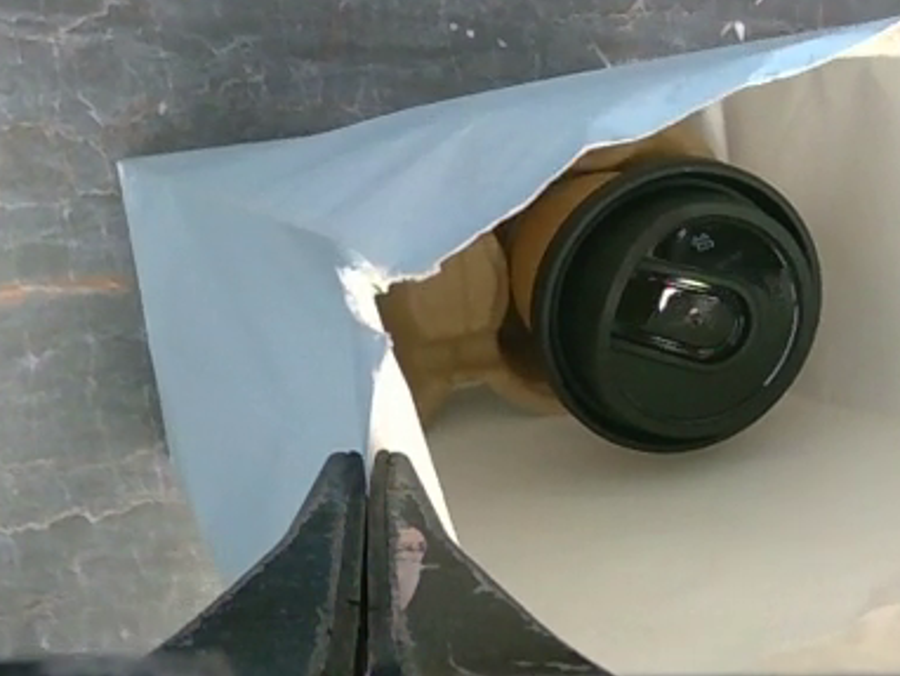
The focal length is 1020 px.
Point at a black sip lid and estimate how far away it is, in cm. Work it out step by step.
Position in the image: (679, 276)
Opposite edges: (675, 161), (675, 451)
Apparent size = 451 - 161 = 290 px
Real size: about 8.6 cm
Depth = focal length * real size / apparent size = 1020 * 8.6 / 290 = 30.2 cm
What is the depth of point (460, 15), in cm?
39.0
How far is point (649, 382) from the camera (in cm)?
29.5
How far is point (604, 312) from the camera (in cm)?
28.6
